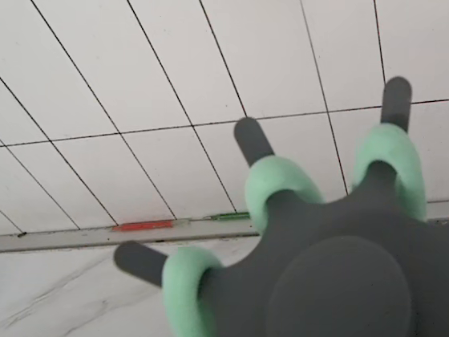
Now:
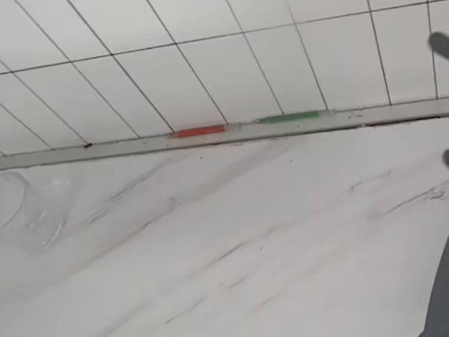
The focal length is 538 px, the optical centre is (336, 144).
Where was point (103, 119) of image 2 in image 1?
[39, 208]
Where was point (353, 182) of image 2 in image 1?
hidden
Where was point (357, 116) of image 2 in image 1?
hidden
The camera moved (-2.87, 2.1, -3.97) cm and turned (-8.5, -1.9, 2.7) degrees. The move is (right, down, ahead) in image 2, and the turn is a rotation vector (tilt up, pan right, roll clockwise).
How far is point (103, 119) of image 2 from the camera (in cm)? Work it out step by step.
In image 1: (39, 208)
Lens distortion: small
With the camera's turn undone = (39, 208) rotated by (8.5, 1.9, -2.7) degrees = (66, 141)
Shift in x = 66 − 103 = -37 px
Pixels from centre = 66 − 336 = -270 px
Depth = (focal length × move right − pixels from centre × move ahead) ÷ shift = (538 × (-2.87) − (-270) × (-3.97)) ÷ (-37) = (-1544.06 − 1071.9) ÷ (-37) = -2615.96 ÷ (-37) = 70.7 cm
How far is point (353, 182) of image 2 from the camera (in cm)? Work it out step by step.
In image 1: hidden, so can't triangulate
Depth by eye ≈ 60.3 cm
